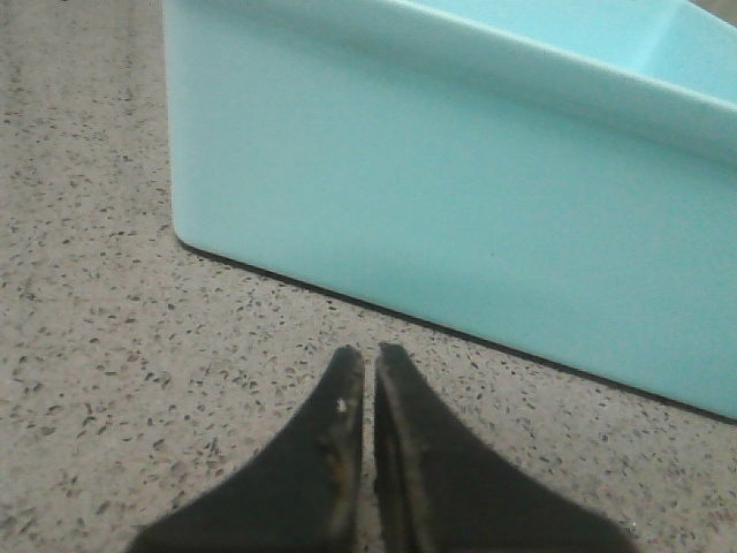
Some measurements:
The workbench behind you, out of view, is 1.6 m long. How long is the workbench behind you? 1.6 m
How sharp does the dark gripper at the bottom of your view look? It looks blurry and out of focus.
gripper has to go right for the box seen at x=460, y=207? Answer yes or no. Yes
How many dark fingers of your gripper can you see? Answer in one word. Two
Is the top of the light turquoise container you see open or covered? Open
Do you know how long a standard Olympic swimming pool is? 50 metres
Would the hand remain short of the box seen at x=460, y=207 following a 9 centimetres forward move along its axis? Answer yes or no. No
